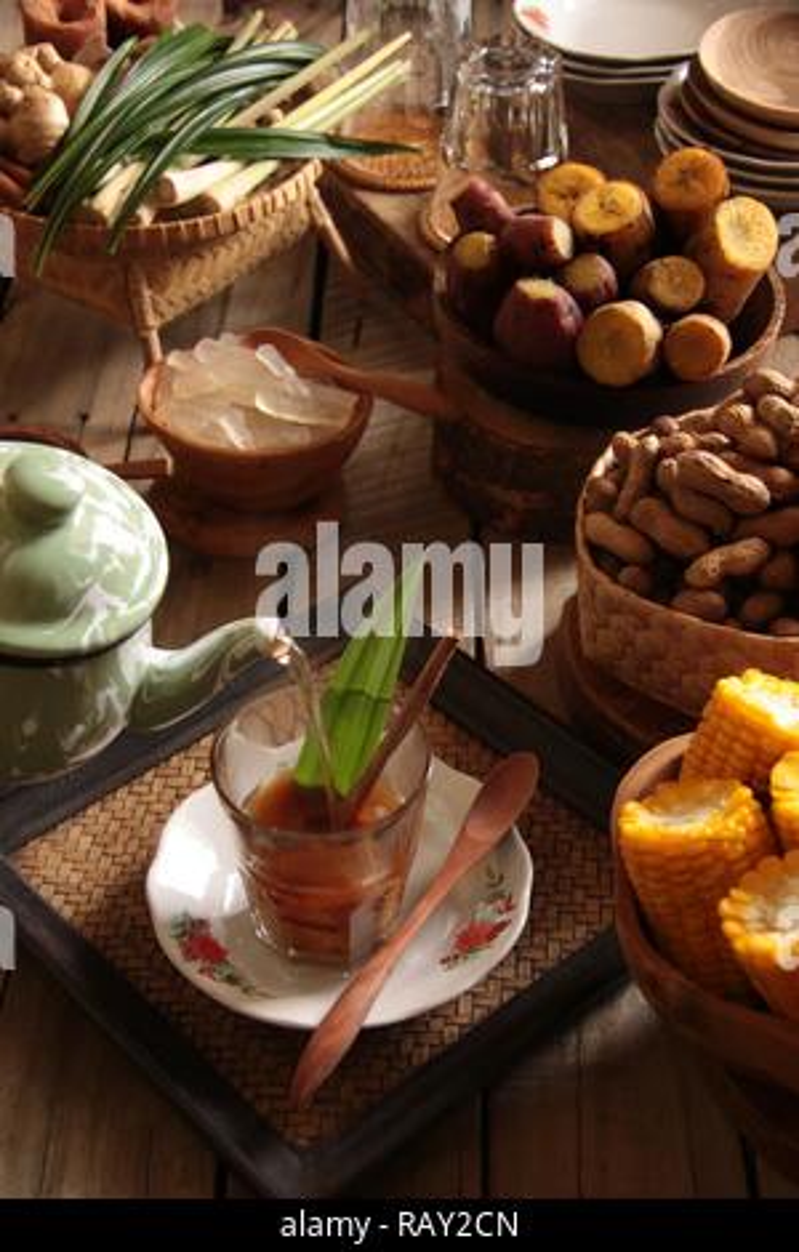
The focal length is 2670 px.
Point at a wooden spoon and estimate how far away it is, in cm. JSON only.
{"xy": [384, 960], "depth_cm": 102.5}
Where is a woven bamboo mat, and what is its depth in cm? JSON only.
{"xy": [270, 1053], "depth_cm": 102.9}
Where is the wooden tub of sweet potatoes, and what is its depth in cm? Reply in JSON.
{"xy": [592, 326], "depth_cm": 122.2}
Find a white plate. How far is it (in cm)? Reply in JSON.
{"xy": [312, 989], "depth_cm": 103.7}
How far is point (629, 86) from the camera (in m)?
1.49
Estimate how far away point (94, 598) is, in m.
0.98
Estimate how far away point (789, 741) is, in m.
0.99
